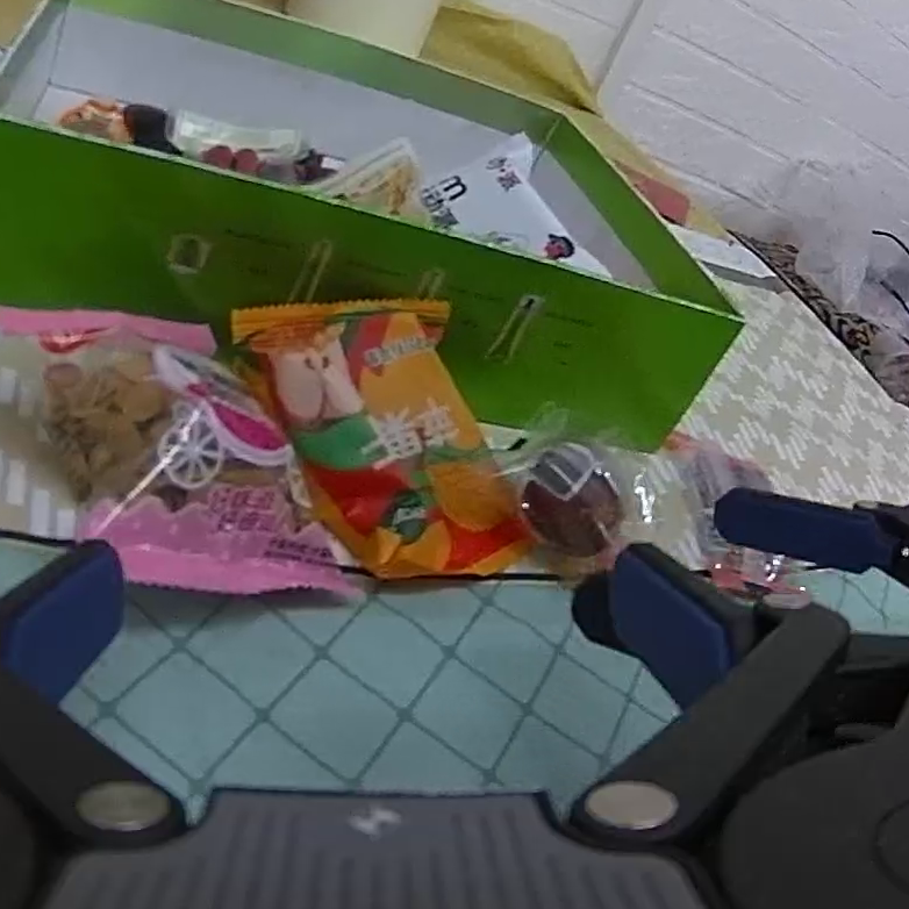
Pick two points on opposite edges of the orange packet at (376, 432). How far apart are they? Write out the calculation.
True span ≈ 8.5 cm
Endpoints: (329, 303), (430, 577)
Apparent span = sqrt((430 - 329)^2 + (577 - 303)^2) = 292 px
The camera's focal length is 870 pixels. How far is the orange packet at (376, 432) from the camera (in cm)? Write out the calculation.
Depth = focal length * true span / apparent span = 870 * 8.5 / 292 = 25.3 cm
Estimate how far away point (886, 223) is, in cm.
108.5
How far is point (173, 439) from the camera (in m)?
0.18
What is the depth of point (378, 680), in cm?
20.5
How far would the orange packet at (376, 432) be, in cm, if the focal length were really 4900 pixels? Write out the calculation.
Depth = focal length * true span / apparent span = 4900 * 8.5 / 292 = 142.6 cm
